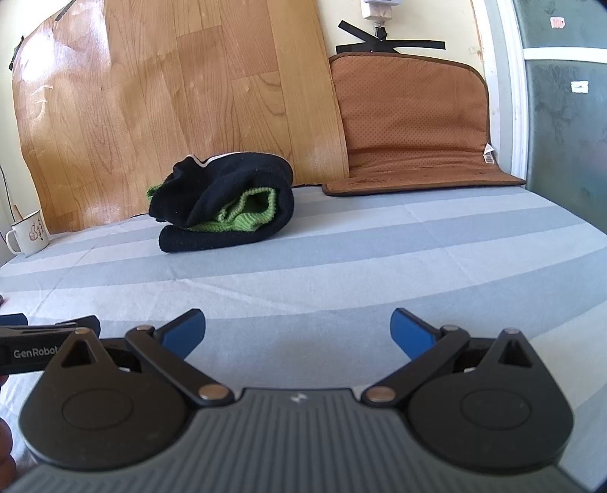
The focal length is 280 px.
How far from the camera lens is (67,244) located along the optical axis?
42.4 cm

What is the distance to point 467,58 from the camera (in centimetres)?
40.3

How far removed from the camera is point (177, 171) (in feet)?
1.091

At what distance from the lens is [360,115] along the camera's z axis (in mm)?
445

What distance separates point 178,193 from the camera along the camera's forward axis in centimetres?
29.8

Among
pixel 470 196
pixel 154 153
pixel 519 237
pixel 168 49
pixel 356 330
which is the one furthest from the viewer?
pixel 154 153

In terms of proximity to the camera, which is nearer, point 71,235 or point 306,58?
point 306,58

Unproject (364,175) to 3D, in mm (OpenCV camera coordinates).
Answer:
(114, -117, 461)

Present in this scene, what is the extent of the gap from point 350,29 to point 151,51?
363mm

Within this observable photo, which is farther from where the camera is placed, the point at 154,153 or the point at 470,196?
the point at 154,153

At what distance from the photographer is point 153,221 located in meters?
0.442

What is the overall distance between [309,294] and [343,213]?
0.155 meters

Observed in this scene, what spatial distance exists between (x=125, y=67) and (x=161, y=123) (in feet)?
0.483

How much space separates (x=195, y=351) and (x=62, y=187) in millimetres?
624

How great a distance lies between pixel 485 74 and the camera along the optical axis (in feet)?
1.346

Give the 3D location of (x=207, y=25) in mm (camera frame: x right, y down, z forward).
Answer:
(-158, -387, 373)

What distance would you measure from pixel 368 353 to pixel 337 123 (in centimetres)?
40.4

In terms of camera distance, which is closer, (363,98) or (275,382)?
(275,382)

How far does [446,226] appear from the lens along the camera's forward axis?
0.859 feet

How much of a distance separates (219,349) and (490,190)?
40.1cm

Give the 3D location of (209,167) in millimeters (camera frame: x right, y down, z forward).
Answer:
(-122, -108, 376)

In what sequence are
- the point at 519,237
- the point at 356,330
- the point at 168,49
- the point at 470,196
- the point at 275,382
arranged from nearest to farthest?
the point at 275,382
the point at 356,330
the point at 519,237
the point at 470,196
the point at 168,49

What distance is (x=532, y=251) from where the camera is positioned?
192 mm
